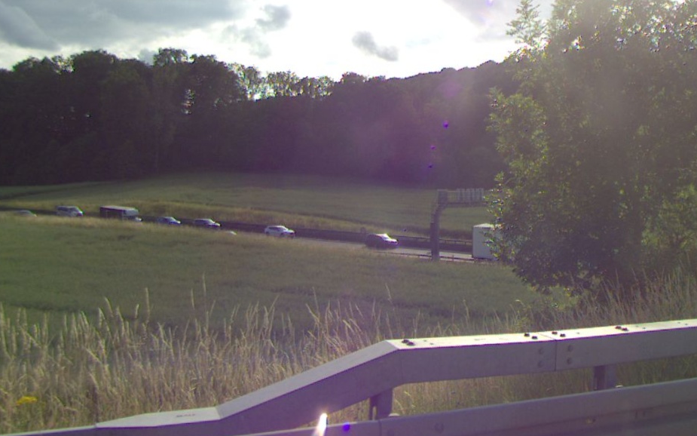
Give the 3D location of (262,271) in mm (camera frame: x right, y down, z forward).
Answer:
(-5743, 3473, 51623)

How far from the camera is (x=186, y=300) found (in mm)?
36084

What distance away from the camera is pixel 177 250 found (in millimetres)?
62996

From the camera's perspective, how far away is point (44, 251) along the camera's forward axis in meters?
61.5

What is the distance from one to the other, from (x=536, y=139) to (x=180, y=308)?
22.6 m

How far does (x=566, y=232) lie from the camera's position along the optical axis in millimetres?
12919

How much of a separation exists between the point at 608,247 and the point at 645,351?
9.93 metres

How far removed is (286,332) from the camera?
2705cm

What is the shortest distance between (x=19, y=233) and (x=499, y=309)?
189 feet

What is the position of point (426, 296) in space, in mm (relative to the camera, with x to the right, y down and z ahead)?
(4370, 4140, 40692)

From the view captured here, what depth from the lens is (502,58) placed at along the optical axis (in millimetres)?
13474

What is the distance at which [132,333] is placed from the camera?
27.4m

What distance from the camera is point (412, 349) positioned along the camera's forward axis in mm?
24219

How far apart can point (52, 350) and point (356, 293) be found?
60.5ft

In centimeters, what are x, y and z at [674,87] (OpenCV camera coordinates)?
(542, -209, 1184)

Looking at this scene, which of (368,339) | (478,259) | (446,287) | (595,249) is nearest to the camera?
(595,249)

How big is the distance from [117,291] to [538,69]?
31.1m

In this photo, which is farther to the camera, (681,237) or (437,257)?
(437,257)

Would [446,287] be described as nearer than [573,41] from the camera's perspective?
No

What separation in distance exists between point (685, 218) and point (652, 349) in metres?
11.2

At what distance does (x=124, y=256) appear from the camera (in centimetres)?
5738

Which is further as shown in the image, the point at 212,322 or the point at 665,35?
the point at 212,322

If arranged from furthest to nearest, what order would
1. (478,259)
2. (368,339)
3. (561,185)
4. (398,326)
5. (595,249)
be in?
(478,259) → (398,326) → (368,339) → (561,185) → (595,249)
